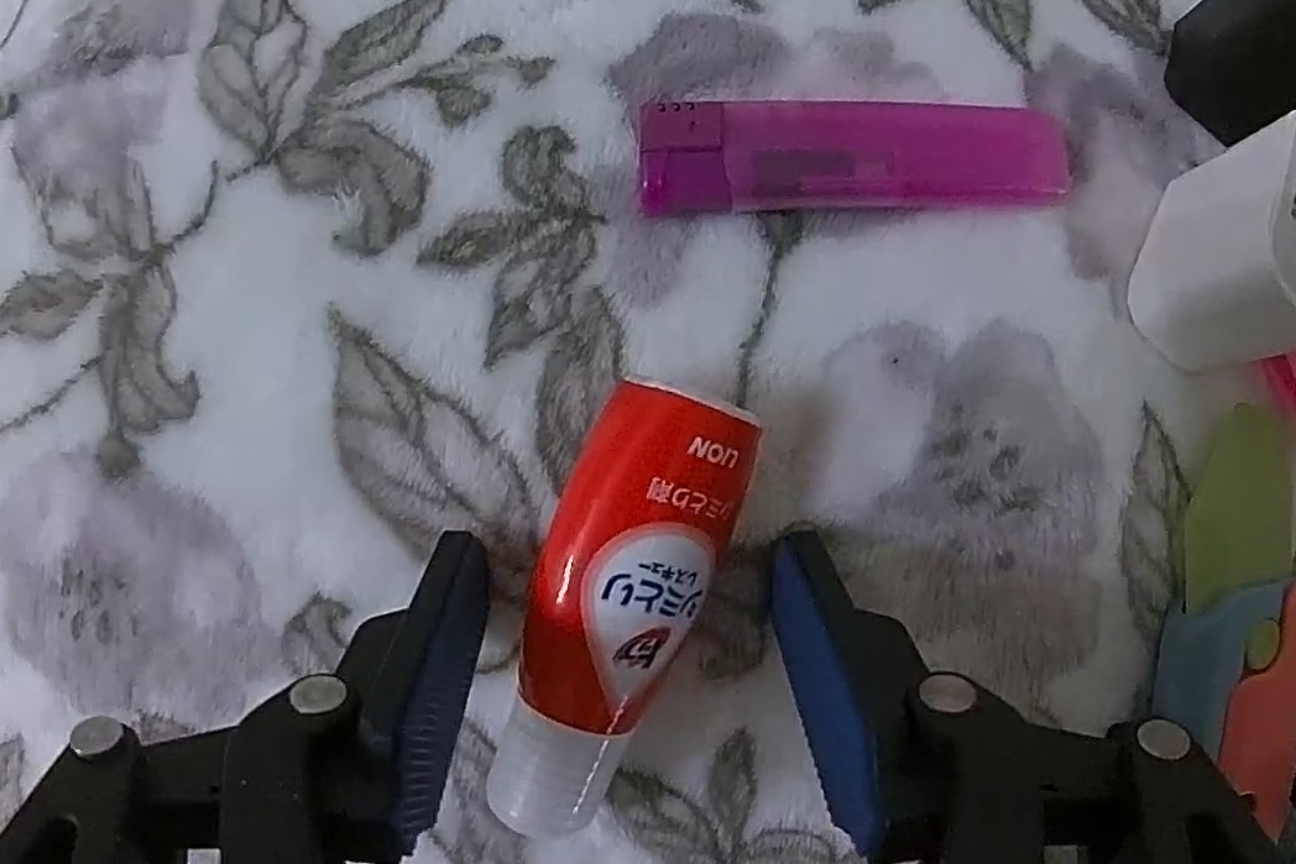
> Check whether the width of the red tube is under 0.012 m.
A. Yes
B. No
B
